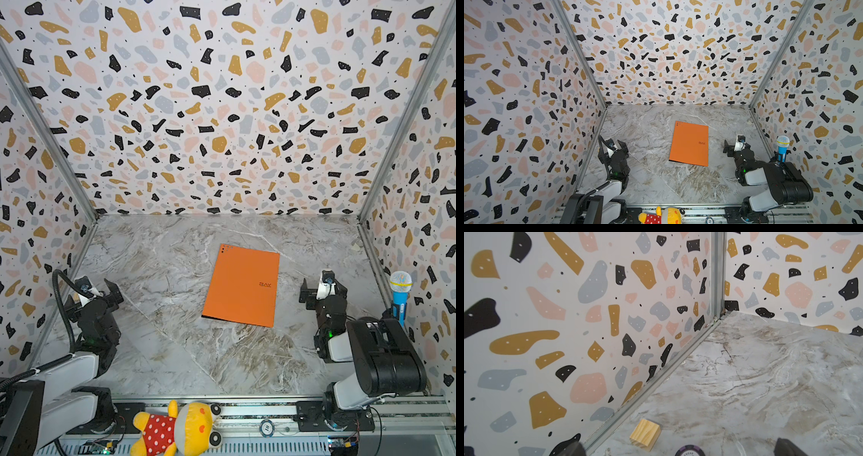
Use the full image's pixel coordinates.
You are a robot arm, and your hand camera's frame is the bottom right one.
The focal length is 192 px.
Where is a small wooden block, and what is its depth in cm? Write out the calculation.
Position in the image: (645, 434)
Endpoints: (635, 428), (656, 440)
Span in pixels = sqrt((656 - 635)**2 + (440 - 428)**2) = 24 px
Real span ~ 3.2 cm
Depth = focal length * real span / span in pixels = 192 * 3.2 / 24 = 25.6 cm
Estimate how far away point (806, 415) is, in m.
0.266
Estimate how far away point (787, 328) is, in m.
0.448
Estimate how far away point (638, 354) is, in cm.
38.0
